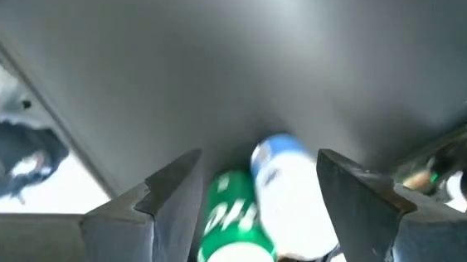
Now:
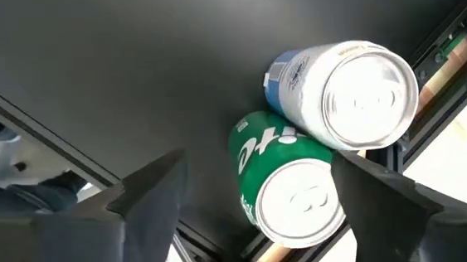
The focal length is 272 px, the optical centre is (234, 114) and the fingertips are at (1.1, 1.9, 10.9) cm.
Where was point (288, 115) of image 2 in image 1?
[257, 198]
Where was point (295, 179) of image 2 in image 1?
[241, 256]
